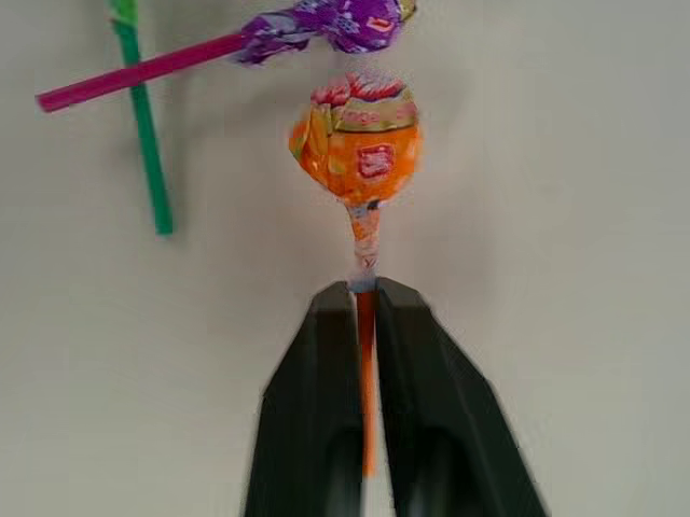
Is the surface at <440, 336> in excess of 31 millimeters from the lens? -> Yep.
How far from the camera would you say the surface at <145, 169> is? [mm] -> About 118 millimeters.
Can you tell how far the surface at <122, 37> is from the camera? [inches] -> About 4.2 inches.
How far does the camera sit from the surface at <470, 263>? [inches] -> About 4.8 inches.
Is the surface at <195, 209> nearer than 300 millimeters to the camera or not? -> Yep.
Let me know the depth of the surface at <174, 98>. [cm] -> About 12.1 centimeters.
